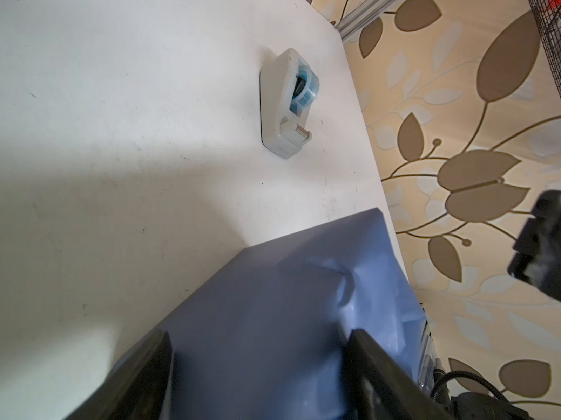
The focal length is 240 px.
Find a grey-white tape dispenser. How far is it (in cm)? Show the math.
Location: (288, 105)
Edges: (260, 103), (312, 102)
Size in pixels = sqrt((312 - 260)^2 + (103 - 102)^2) = 52 px
True size ≈ 6.4 cm
Depth = focal length * true size / size in pixels = 240 * 6.4 / 52 = 29.5 cm
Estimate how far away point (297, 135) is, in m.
0.275
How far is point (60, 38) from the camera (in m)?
0.157
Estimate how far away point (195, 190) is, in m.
0.203
